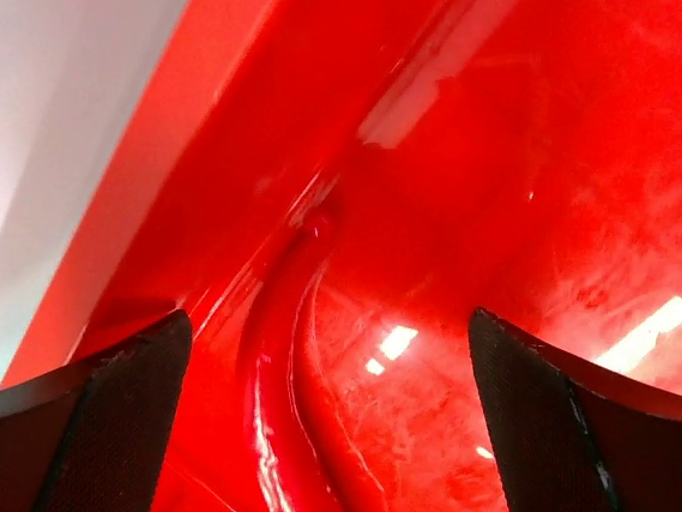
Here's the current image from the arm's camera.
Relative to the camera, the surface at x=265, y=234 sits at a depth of 0.159 m.
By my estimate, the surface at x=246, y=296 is 0.170 m from the camera.
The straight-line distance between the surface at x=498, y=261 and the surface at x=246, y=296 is 0.088 m.
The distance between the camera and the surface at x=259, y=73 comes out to 0.079 m.
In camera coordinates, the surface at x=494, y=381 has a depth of 0.128 m.
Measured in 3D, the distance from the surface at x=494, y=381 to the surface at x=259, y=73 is 0.099 m.
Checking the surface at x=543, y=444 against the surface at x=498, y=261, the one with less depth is the surface at x=543, y=444.
